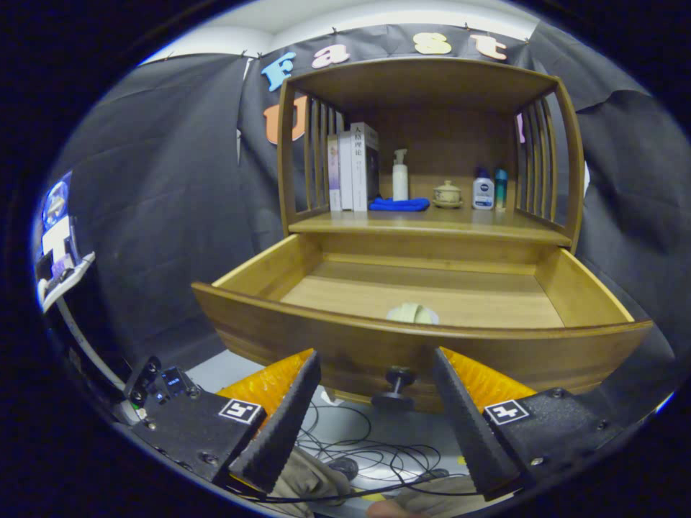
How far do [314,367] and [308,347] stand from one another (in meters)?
0.061

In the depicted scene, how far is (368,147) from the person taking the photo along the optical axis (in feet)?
1.736

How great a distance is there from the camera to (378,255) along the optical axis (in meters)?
0.513

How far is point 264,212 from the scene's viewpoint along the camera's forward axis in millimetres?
1180

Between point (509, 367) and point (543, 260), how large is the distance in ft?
1.165

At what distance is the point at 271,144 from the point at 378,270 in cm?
98.5

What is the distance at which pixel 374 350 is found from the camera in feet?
0.516

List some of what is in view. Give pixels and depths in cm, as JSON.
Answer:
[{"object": "wooden cabinet", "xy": [429, 144], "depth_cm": 58.0}, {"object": "pump bottle", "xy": [401, 176], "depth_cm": 60.8}, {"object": "knob", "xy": [398, 385], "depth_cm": 14.9}, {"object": "countertop", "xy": [418, 224], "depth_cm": 38.1}, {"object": "small lidded pot", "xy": [447, 193], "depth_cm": 55.2}, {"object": "blue cloth", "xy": [399, 204], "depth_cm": 55.3}]

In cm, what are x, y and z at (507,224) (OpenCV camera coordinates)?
(30.6, -7.9, 36.2)

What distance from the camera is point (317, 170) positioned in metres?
0.536

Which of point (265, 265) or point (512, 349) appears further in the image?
point (265, 265)

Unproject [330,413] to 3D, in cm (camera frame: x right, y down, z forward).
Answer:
(-6.7, 50.4, 51.9)

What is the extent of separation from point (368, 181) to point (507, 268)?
414 millimetres

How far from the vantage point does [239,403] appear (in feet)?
0.229

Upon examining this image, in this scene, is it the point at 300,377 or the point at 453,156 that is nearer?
the point at 300,377

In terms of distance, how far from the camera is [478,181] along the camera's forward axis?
0.538m

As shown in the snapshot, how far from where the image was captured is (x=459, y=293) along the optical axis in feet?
1.206

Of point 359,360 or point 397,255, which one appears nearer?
point 359,360
